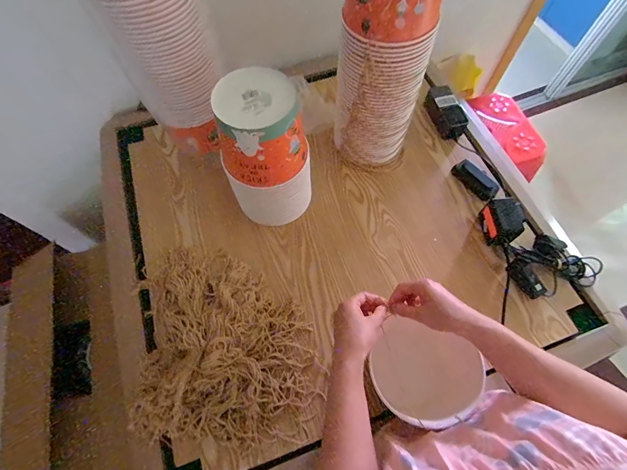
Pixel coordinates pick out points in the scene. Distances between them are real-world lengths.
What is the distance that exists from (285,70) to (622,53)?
80.11 inches

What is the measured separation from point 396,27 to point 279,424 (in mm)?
655

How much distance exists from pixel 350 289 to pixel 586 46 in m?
2.126

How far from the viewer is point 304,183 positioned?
0.715 meters

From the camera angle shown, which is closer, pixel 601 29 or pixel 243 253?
pixel 243 253

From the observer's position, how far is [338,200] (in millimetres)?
745

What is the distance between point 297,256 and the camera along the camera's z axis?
690mm

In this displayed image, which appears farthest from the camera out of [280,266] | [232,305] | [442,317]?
[280,266]

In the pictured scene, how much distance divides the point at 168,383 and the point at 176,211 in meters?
0.358

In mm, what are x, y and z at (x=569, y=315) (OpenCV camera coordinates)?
(489, 154, 631)

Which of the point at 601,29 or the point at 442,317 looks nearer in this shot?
the point at 442,317

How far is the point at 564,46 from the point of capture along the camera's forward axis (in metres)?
2.040

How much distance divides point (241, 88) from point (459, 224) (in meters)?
0.510

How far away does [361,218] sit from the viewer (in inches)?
28.56

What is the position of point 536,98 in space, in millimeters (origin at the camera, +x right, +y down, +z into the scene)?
(1341, -823, 1987)

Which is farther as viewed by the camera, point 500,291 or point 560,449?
point 500,291

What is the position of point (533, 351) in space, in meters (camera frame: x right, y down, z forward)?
(0.270, 0.143, 0.405)

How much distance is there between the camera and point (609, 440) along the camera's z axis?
282mm

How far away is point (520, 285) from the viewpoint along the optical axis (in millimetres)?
644

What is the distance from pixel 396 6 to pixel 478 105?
2.613ft

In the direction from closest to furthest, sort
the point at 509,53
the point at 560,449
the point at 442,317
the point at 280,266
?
the point at 560,449, the point at 442,317, the point at 280,266, the point at 509,53

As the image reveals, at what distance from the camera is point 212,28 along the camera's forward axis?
2.347ft

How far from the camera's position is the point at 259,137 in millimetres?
486
